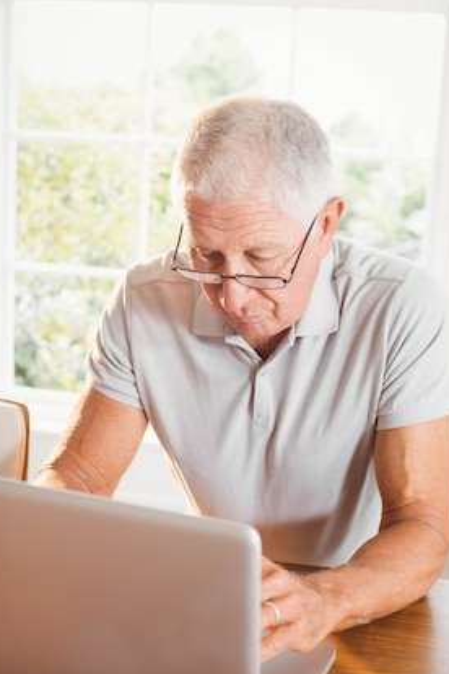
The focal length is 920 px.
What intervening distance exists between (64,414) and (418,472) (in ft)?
7.41

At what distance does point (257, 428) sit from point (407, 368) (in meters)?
0.26

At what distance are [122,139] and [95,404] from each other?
1857 millimetres

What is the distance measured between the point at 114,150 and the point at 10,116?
0.40 meters

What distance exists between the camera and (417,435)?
4.45 feet

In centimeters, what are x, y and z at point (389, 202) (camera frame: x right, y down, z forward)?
(56, -45, 312)

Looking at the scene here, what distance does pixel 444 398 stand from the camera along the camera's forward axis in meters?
1.38

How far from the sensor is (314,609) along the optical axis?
101 cm

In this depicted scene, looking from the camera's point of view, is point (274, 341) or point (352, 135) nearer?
point (274, 341)

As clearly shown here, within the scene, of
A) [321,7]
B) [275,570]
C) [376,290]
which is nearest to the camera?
[275,570]

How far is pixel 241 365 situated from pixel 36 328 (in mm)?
2090

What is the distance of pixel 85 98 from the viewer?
10.8 ft

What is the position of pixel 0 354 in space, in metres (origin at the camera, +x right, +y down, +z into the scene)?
(-0.83, 0.06, 3.47)

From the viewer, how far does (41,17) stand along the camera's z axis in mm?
3251

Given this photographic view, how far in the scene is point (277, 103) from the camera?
130cm

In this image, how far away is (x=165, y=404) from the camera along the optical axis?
1533 millimetres

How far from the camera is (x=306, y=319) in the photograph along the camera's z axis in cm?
145

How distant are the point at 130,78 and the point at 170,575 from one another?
108 inches

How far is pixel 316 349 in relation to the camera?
4.83 feet

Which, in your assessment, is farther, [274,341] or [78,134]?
[78,134]

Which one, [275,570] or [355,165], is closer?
[275,570]

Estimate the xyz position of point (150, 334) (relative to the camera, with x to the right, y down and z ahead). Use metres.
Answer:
(-0.12, 0.00, 1.56)

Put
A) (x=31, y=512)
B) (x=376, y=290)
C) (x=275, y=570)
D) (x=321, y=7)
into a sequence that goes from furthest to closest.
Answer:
(x=321, y=7)
(x=376, y=290)
(x=275, y=570)
(x=31, y=512)
